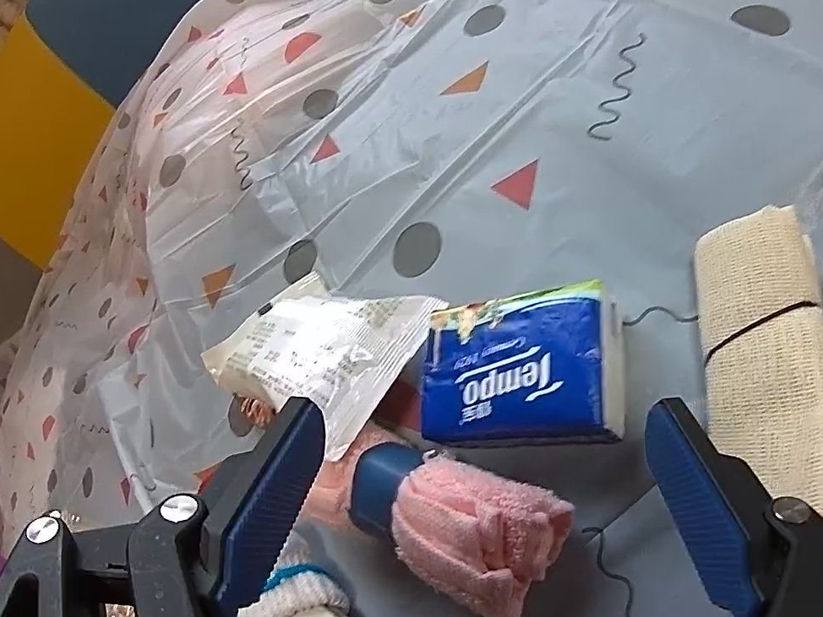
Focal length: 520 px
If a crop box centered on the pink towel roll were slid until it was centered on the white packet at 327,355, would it slide right or left?
left

Suppose the robot spins its wrist half a turn around the camera's viewing axis. Would the blue tissue pack then appear right or left of the white packet at 327,355?
left

If a banner gradually covered the image from the bottom up, which of the blue tissue pack or the pink towel roll would be hidden first?
the pink towel roll

